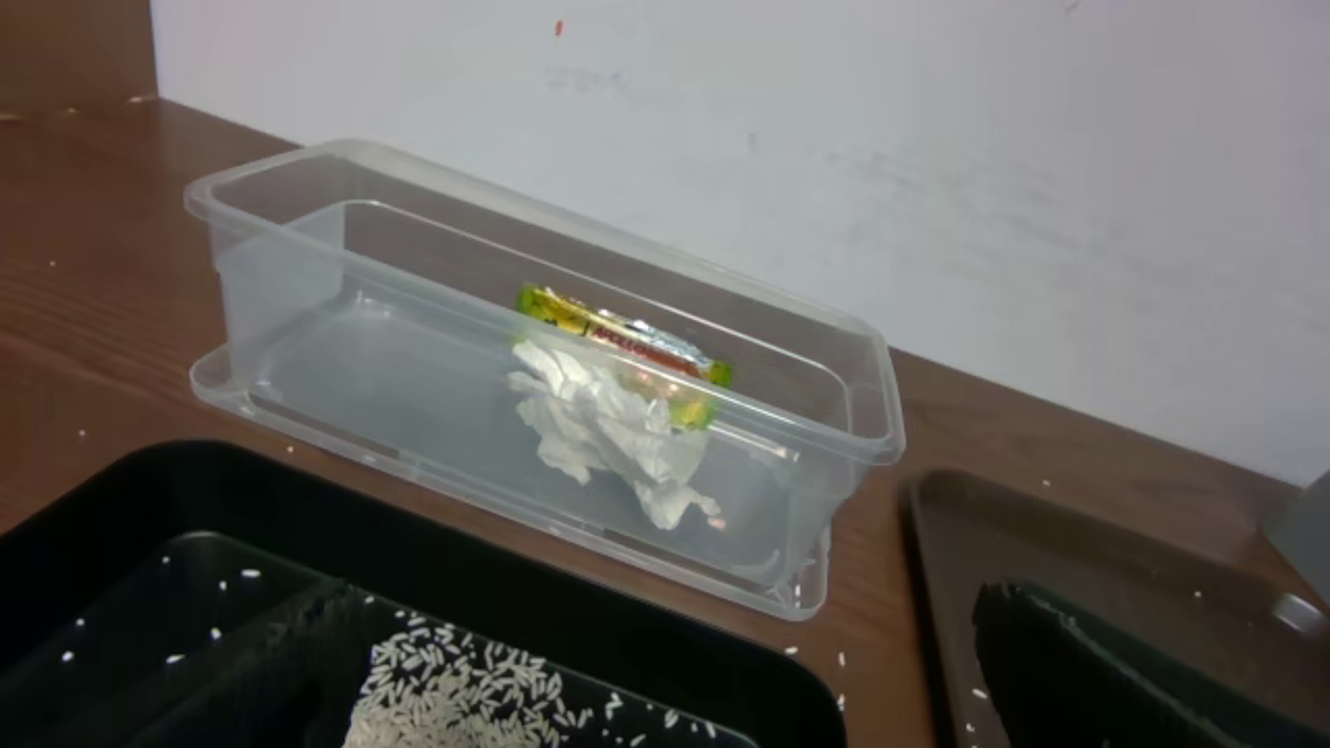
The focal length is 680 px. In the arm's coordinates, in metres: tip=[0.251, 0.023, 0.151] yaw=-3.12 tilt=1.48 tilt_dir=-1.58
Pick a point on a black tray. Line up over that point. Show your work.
Black tray: at (196, 501)
Going straight down, the gripper lands: below the picture
Gap right in the picture ≈ -0.143 m
Gap up in the picture ≈ 0.129 m
Picture right, in the arm's axes = (cos(yaw), sin(yaw)) = (cos(-3.12), sin(-3.12)) = (-1.000, -0.022)
Picture up, in the arm's axes = (-sin(yaw), cos(yaw)) = (0.022, -1.000)
Move = gap right * picture right + gap up * picture up = -0.143 * (-1.000, -0.022) + 0.129 * (0.022, -1.000) = (0.146, -0.126) m
New position = tip + move = (0.251, 0.023) + (0.146, -0.126) = (0.397, -0.103) m
Distance to move = sqrt(0.146^2 + (-0.126)^2) = 0.193 m
Lined up before moving (within 0.02 m)? 0.193 >= 0.02, so no
